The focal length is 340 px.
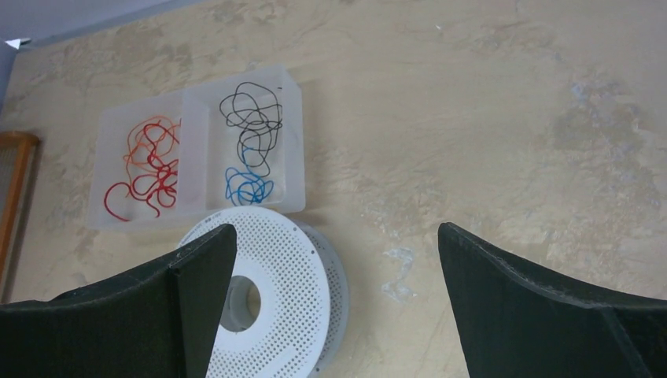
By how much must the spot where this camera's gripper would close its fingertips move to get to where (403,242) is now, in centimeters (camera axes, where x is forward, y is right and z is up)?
(22.1, 7.1, -3.6)

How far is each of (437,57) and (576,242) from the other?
0.252m

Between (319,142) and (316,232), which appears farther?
(319,142)

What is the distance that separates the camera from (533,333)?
3.04 inches

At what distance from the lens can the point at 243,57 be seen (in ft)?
1.642

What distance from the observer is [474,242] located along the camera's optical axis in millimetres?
114

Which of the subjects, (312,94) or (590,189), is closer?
(590,189)

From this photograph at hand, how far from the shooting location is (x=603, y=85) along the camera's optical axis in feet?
1.137

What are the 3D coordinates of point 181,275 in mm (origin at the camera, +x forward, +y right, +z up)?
(97, -45, -23)

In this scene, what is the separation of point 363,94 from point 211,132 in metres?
0.220

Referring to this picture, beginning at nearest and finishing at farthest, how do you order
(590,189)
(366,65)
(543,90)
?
(590,189) < (543,90) < (366,65)

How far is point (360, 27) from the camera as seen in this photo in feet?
1.480

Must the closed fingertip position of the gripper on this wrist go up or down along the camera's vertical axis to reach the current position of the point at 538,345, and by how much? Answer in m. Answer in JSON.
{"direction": "down", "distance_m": 0.018}

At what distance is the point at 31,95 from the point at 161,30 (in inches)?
11.91

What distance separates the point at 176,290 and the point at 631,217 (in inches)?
15.15

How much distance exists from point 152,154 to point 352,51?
321mm

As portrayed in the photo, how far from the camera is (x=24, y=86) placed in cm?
64.9

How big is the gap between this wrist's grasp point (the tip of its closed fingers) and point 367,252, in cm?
23.8

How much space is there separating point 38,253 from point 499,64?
71.8 centimetres

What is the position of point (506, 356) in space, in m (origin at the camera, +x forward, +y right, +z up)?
(0.090, 0.044, -0.043)

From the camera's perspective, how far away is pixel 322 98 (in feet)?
1.453

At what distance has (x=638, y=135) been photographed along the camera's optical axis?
327mm

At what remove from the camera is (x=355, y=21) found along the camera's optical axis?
45.5 cm

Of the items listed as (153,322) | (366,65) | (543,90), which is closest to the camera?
(153,322)

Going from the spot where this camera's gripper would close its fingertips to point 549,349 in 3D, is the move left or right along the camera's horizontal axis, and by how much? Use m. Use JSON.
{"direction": "right", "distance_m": 0.046}

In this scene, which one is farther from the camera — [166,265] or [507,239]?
[507,239]

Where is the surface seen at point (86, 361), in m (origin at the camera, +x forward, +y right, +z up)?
(0.062, -0.047, -0.031)
